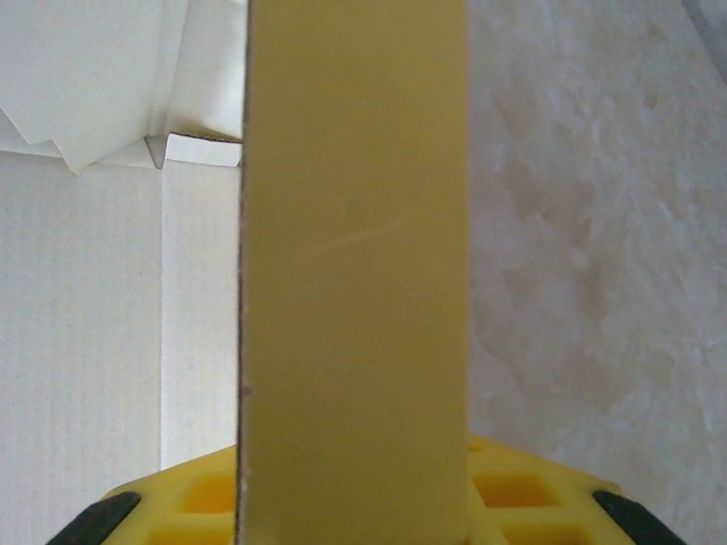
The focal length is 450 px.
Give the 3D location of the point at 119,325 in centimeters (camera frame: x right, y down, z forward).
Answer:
(-8.3, 1.6, 15.1)

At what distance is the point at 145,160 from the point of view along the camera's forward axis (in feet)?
0.512

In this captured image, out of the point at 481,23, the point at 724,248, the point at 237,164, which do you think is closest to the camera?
the point at 237,164

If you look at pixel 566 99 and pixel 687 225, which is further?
pixel 687 225

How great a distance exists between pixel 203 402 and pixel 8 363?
0.061 meters

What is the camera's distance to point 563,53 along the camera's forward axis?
256mm

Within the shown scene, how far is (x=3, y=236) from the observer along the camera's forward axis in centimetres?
13.7

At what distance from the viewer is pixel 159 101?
128 millimetres

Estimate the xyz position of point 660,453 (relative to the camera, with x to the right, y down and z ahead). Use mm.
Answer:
(195, 116, 290)

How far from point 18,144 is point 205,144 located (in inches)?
2.21

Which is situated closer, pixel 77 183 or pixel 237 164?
pixel 77 183

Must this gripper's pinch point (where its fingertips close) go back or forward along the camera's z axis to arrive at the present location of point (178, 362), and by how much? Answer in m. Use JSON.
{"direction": "forward", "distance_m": 0.066}

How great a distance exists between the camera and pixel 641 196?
0.286 meters

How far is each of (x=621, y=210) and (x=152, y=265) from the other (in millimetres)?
267

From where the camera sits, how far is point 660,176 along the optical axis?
29.6cm

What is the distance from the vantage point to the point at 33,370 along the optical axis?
0.459ft

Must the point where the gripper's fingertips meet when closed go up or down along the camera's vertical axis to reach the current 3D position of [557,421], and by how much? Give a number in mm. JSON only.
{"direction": "down", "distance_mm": 45}

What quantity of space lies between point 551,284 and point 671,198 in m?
0.133

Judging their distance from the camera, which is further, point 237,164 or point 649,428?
point 649,428

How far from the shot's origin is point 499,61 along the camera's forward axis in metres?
0.233

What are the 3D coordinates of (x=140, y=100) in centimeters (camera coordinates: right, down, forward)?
(-6.2, -4.9, 12.3)

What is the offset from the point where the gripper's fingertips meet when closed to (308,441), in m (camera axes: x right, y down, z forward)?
(-0.006, -0.019, -0.048)

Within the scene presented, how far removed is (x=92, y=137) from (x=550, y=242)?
0.716ft

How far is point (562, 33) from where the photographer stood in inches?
10.06

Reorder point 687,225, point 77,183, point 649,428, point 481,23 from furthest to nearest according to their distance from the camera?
1. point 687,225
2. point 649,428
3. point 481,23
4. point 77,183

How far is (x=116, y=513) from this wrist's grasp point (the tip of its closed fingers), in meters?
0.048

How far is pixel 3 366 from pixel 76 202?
0.056 m
